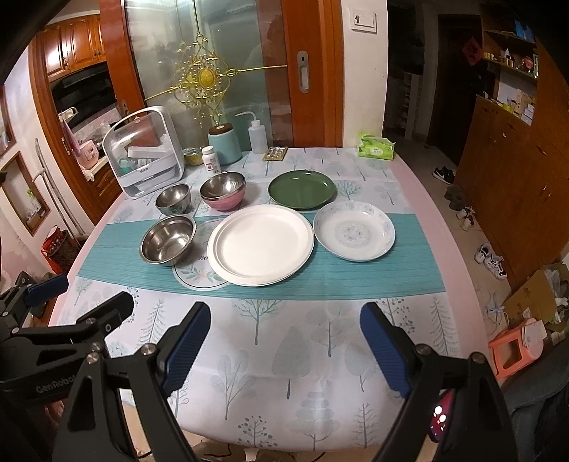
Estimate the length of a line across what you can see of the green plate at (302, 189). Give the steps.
Real size ≈ 18.1 cm
Edge pixels: (268, 193), (336, 188)
Size in pixels = sqrt((336 - 268)^2 + (193 - 188)^2) = 68 px
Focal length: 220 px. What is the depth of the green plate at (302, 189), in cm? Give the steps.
Depth = focal length * real size / size in pixels = 220 * 18.1 / 68 = 58.6 cm
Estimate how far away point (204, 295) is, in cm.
39.1
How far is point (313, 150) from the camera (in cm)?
73.7
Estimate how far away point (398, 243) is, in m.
0.431
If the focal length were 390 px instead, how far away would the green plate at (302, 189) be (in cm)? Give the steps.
Depth = focal length * real size / size in pixels = 390 * 18.1 / 68 = 103.8 cm
